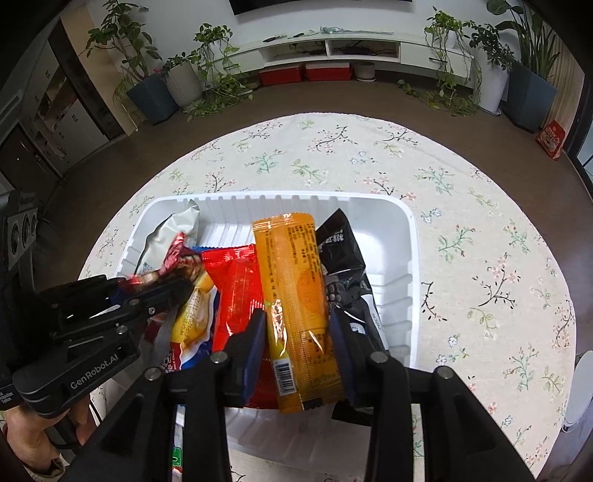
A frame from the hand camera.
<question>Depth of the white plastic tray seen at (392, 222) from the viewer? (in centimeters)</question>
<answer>16.1 cm</answer>
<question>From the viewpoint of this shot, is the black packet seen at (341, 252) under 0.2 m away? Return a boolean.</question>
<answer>true</answer>
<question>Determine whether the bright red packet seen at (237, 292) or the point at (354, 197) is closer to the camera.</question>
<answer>the bright red packet seen at (237, 292)</answer>
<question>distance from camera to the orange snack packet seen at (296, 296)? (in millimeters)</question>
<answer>119 mm</answer>
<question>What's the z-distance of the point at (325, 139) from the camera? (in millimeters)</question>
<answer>247 mm</answer>
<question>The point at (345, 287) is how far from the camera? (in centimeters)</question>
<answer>13.3 cm</answer>
